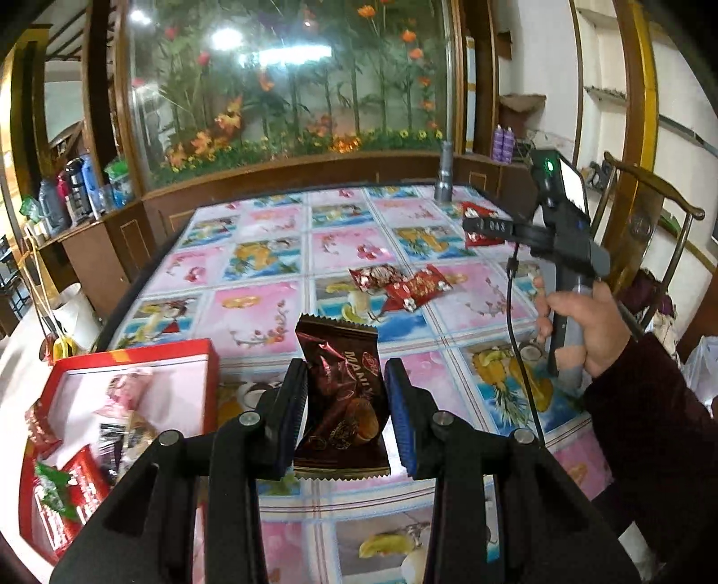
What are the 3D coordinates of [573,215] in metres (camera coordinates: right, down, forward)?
(0.187, -0.064, 0.161)

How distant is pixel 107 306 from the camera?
1261 millimetres

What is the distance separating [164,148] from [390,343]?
1506mm

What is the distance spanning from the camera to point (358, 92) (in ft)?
3.804

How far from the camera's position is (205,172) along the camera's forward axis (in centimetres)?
119.0

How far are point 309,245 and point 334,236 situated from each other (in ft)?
0.168

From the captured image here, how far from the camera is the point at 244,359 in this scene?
0.275 m

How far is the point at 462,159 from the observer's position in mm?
1358

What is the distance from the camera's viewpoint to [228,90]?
988 mm

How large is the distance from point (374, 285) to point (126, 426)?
32.0 centimetres

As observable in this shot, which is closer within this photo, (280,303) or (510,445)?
(510,445)

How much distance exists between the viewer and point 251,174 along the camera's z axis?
121.2cm

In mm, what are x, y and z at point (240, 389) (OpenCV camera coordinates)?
(-101, 92, 244)

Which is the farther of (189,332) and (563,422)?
(189,332)

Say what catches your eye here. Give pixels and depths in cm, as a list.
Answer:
- brown snack packet (343, 395): 9.9 cm
- patterned worktop (269, 310): 33.5 cm

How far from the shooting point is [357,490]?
0.162m

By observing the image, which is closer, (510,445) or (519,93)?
(510,445)

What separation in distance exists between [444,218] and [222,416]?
21.19 inches
